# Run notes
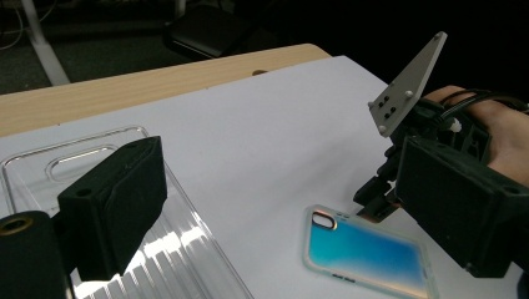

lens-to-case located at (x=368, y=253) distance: 29.7 centimetres
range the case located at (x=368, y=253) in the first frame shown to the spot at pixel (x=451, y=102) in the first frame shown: 17.5 centimetres
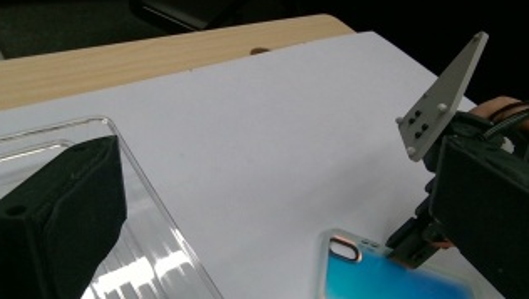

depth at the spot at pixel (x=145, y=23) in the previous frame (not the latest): 176.5 centimetres
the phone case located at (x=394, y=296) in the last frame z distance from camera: 29.6 centimetres
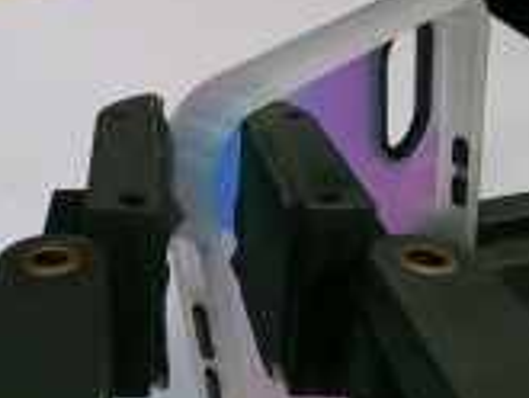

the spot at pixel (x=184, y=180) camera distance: 10.4 centimetres
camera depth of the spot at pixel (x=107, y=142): 9.8 centimetres
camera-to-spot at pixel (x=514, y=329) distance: 7.0 centimetres
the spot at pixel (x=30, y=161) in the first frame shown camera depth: 19.9 centimetres
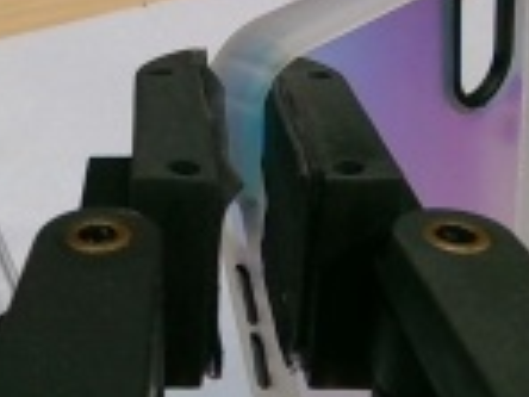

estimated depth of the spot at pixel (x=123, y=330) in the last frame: 6.3 centimetres
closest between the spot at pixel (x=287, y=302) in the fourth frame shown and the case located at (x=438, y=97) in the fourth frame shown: The spot at pixel (x=287, y=302) in the fourth frame shown
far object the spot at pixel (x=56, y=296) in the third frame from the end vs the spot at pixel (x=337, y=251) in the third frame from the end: The spot at pixel (x=337, y=251) in the third frame from the end
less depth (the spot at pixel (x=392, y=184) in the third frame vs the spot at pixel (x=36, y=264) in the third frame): The spot at pixel (x=36, y=264) in the third frame
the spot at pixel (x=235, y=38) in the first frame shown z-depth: 100.6 centimetres
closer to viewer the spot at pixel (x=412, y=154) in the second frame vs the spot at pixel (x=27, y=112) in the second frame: The spot at pixel (x=412, y=154) in the second frame
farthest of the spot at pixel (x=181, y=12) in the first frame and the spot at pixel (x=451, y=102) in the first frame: The spot at pixel (x=181, y=12) in the first frame
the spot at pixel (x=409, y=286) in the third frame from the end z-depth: 30.7 centimetres
